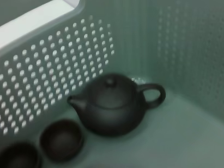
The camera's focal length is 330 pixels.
The surface at 163,101 appears at a camera distance of 43.6 cm.
The vector from the dark teapot at pixel 112,108 to the surface at 210,112 has a length of 12.5 cm.
The surface at 94,49 lies at roughly 40.3 cm from the camera.
The surface at 7,48 is at a depth of 33.1 cm.
In this image, the depth of the dark teapot at pixel 112,108 is roughly 39.2 cm.
The 3D distance between the surface at 35,124 and the surface at 17,58 comes to 10.0 cm.
